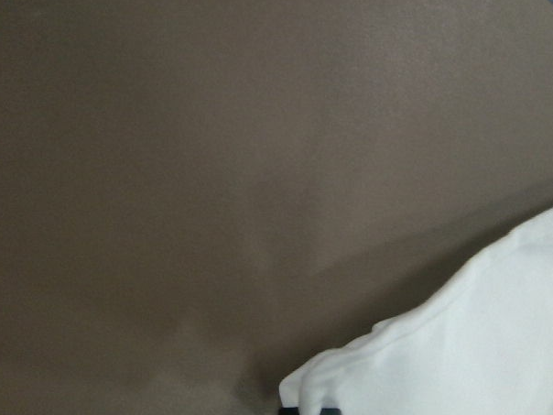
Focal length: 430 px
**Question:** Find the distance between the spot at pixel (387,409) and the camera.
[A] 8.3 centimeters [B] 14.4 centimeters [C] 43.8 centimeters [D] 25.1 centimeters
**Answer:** [B]

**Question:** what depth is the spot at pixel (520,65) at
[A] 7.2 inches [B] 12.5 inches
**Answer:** [A]

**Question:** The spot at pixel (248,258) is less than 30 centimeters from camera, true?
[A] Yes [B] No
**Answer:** [A]

